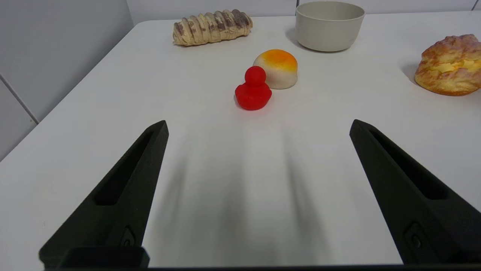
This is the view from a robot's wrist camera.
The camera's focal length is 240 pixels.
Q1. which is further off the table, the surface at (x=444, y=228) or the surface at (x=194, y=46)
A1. surface at (x=444, y=228)

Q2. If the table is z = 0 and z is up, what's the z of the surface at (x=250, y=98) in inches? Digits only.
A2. 0.7

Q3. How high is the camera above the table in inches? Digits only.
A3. 7.0

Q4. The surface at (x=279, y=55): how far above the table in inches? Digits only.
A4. 1.5

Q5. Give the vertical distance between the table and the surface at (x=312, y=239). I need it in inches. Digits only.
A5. 0.0

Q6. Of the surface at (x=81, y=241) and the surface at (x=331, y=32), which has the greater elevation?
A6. surface at (x=81, y=241)

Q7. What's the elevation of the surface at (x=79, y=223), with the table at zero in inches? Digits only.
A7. 4.6

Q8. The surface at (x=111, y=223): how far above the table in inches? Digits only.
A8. 4.6

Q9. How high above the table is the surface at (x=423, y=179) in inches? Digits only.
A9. 4.4

